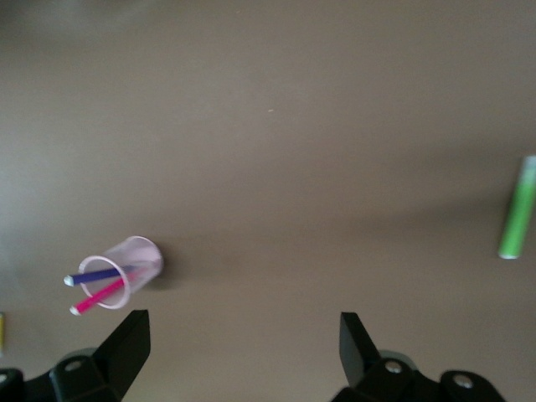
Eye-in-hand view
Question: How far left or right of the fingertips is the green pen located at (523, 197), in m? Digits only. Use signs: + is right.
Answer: +0.319

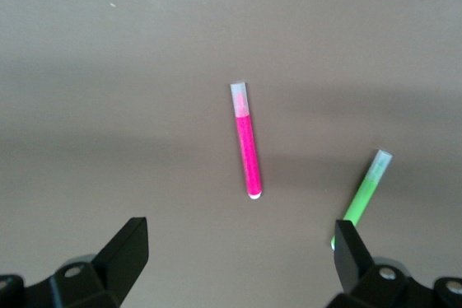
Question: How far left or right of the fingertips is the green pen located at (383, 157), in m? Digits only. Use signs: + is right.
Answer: +0.140

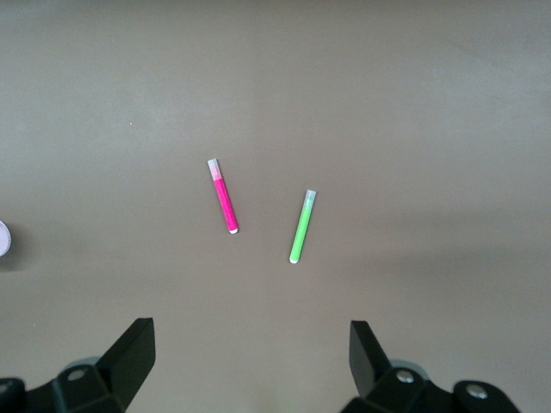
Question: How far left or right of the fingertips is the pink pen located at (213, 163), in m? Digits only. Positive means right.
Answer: -0.095

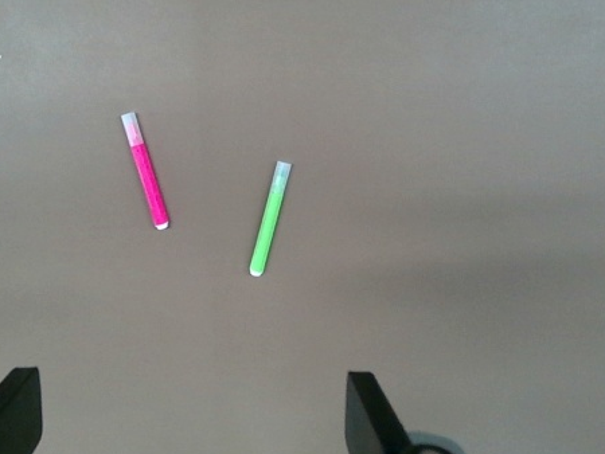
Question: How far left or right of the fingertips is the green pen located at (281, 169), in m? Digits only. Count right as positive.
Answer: +0.067

